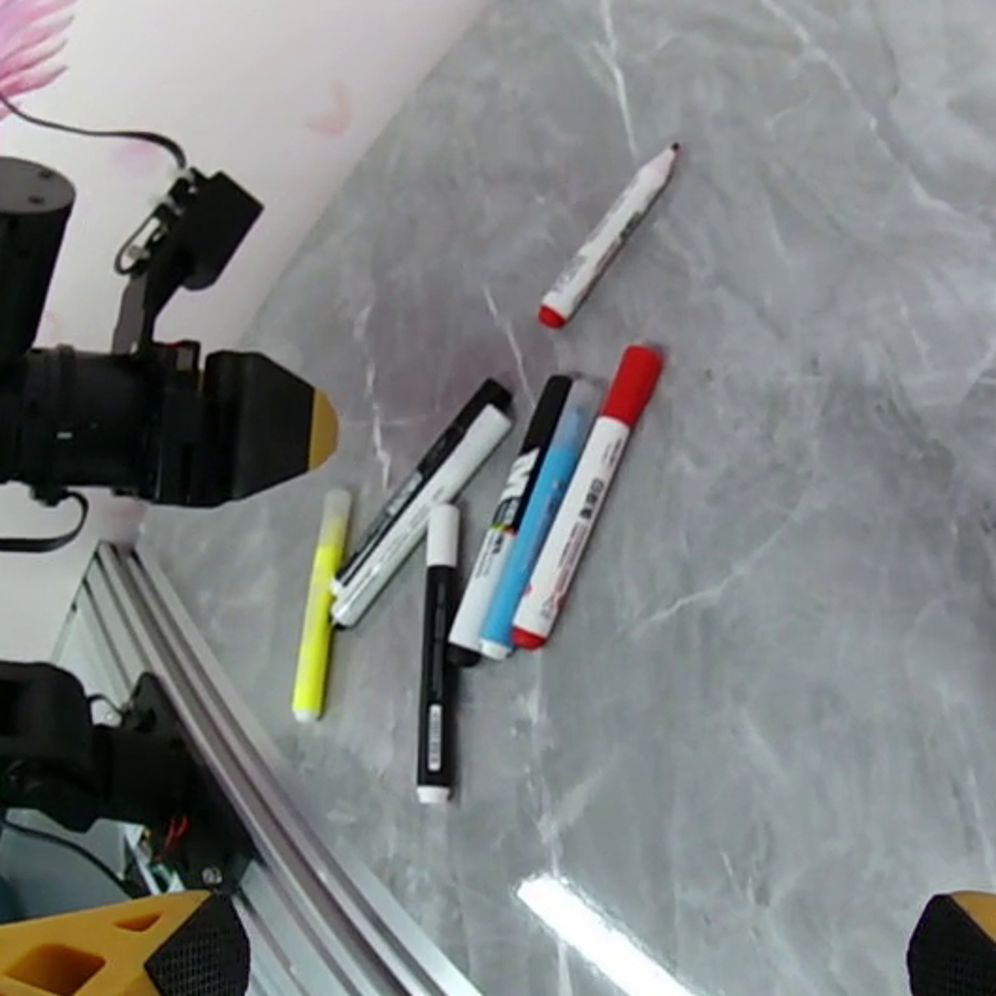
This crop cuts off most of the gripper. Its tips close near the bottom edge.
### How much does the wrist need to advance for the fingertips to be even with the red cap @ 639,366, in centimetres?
Around 30 cm.

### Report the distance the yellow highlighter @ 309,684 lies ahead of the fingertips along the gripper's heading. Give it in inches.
Around 11 in.

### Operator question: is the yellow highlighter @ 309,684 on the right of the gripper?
No.

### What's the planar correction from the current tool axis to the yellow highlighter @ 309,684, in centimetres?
Left by 14 cm, down by 16 cm.

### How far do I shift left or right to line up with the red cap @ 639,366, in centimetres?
Right by 3 cm.

